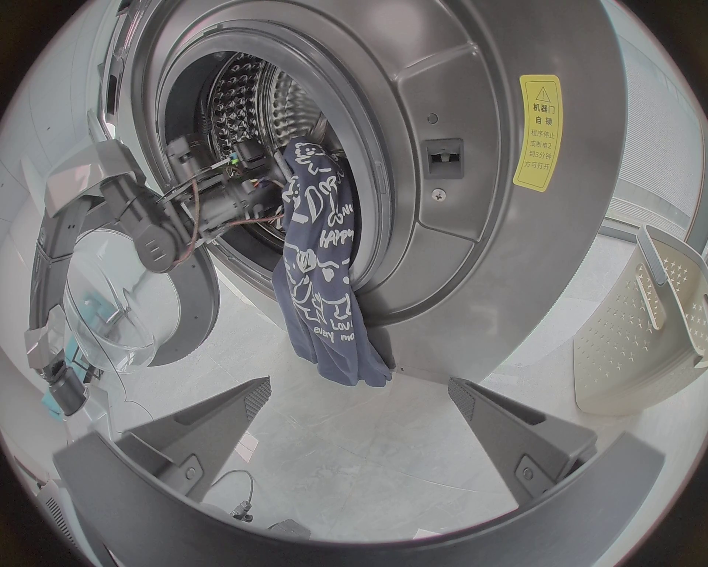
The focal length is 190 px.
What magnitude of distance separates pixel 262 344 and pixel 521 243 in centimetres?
74.6

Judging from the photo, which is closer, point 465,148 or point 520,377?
point 465,148

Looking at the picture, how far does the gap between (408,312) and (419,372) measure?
0.234m

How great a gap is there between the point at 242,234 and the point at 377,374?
1.174 feet

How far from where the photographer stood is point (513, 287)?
4.53 inches

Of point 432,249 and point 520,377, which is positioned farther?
point 520,377

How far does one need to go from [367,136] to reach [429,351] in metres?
0.270

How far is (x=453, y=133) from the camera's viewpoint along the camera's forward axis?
0.071 meters

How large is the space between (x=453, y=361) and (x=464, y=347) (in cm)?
6.4

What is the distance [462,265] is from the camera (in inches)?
4.99

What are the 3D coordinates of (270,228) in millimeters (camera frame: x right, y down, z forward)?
(-164, -104, 344)

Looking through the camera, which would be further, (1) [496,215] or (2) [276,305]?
(2) [276,305]

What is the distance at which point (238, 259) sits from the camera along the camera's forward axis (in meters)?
0.320

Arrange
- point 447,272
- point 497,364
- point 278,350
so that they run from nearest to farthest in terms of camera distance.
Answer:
point 447,272 → point 497,364 → point 278,350

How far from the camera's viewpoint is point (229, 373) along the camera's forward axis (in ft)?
1.942

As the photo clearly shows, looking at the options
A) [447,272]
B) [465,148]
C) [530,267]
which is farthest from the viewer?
[447,272]

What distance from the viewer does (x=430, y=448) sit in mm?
312

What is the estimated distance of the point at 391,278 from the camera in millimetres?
178

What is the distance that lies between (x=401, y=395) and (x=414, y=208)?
44.3cm

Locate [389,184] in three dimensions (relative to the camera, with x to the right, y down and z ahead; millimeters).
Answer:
(21, -59, 108)

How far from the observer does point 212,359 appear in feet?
2.175

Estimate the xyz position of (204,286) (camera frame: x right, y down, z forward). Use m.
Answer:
(-0.295, 0.009, 0.315)

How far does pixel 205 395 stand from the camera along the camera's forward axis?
21.70 inches
